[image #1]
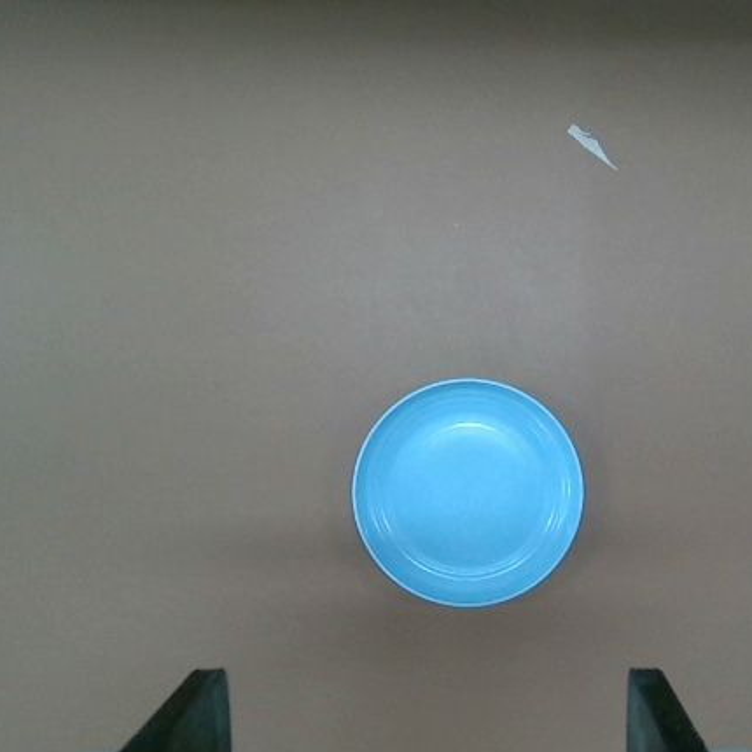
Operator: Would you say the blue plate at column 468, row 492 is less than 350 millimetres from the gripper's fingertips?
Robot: no
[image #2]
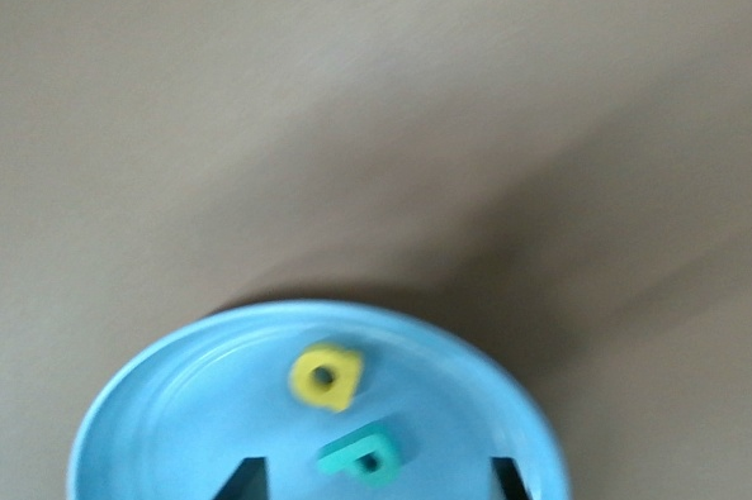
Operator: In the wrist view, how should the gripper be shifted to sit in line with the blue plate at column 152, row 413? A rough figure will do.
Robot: Slide 89 millimetres to the left and 13 millimetres up.
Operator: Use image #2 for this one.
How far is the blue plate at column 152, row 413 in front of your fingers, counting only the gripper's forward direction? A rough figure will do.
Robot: That'd be 26 millimetres.
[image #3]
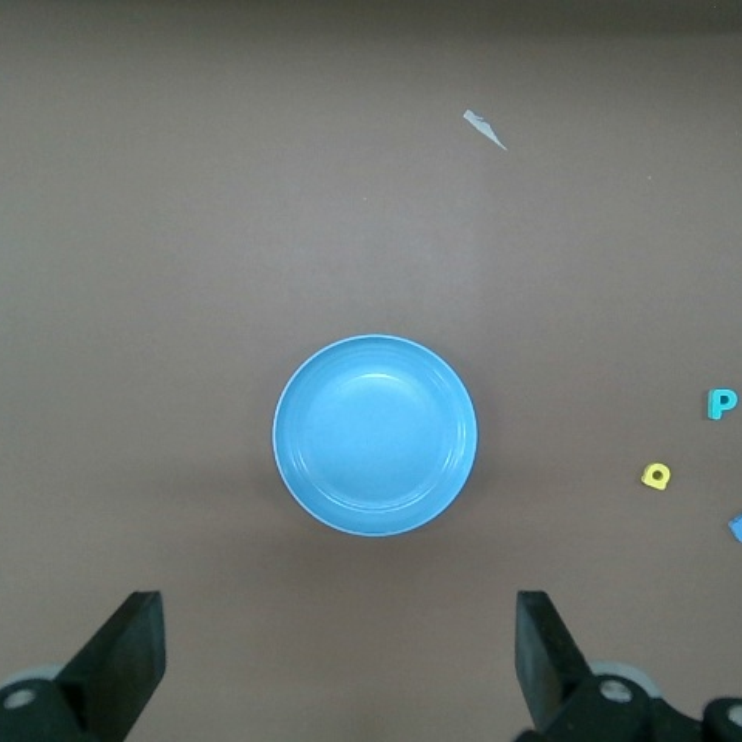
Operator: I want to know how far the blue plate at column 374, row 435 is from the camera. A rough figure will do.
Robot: 597 millimetres, roughly.
